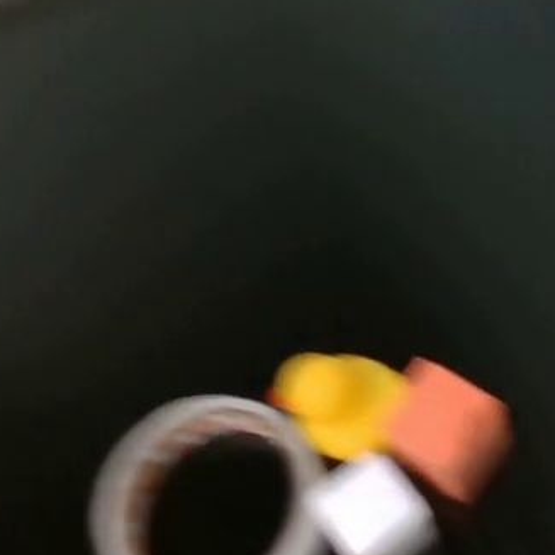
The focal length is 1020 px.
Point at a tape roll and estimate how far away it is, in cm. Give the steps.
Pixel: (177, 428)
Edge pixels: (88, 513), (302, 508)
Size in pixels = sqrt((302 - 88)^2 + (513 - 508)^2) = 214 px
True size ≈ 9.2 cm
Depth = focal length * true size / size in pixels = 1020 * 9.2 / 214 = 43.9 cm
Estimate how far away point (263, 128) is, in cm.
55.8
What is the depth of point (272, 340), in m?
0.486
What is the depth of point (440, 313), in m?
0.481
